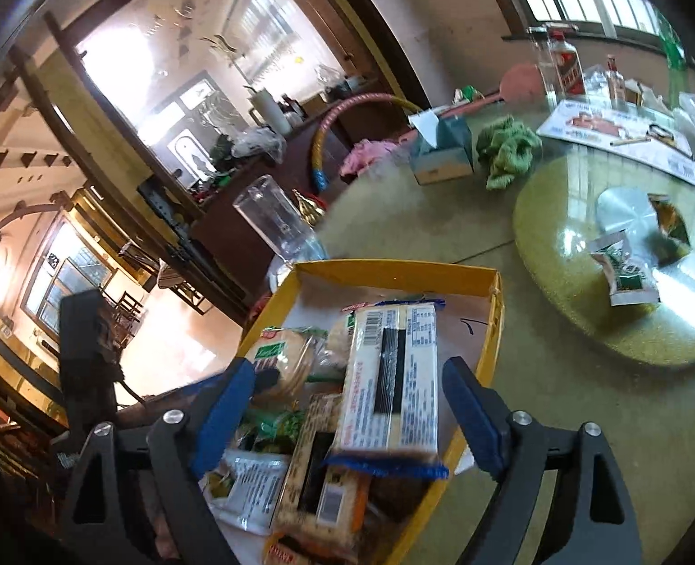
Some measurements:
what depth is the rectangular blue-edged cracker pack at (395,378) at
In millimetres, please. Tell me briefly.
Roughly 148 millimeters from the viewpoint.
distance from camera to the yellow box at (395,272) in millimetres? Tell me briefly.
The depth is 240 millimeters.
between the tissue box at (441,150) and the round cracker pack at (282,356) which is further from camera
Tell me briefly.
The tissue box is further.
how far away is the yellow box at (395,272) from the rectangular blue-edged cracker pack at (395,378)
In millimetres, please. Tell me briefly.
Looks like 112 millimeters.
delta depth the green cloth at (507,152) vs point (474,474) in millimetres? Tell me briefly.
By about 127 millimeters.
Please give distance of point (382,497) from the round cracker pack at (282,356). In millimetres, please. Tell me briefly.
It's about 136 millimeters.
